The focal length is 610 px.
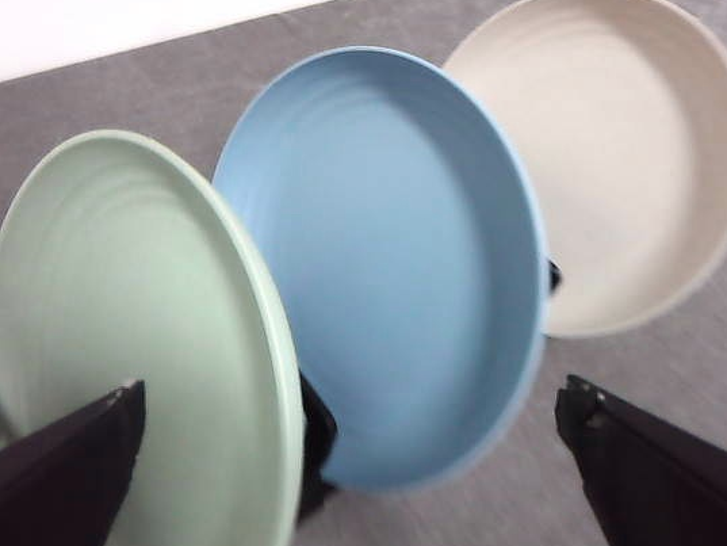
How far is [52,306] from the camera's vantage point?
0.283 m

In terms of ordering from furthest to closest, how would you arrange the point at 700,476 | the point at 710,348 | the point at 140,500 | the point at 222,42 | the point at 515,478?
the point at 222,42 → the point at 710,348 → the point at 515,478 → the point at 140,500 → the point at 700,476

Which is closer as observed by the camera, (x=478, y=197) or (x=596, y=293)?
(x=478, y=197)

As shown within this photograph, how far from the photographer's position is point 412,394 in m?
0.278

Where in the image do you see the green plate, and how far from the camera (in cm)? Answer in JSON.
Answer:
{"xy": [127, 342], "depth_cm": 25.3}

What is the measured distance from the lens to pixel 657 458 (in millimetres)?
100

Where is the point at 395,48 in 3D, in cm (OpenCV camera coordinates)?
(3.2, -22.0, 60.4)

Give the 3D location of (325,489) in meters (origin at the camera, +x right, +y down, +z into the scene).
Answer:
(-0.020, 0.112, 0.317)

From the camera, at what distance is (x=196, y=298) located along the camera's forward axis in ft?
0.740

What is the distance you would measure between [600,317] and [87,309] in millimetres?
278

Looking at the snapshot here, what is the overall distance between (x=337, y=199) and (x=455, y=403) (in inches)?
4.63

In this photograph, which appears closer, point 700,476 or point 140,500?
point 700,476

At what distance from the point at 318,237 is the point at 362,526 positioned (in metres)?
0.152

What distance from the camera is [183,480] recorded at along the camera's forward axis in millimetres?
234

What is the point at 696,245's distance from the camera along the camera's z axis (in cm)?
33.4

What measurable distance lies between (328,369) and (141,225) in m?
0.117

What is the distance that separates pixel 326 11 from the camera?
0.630m

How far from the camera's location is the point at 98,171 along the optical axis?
0.249 metres
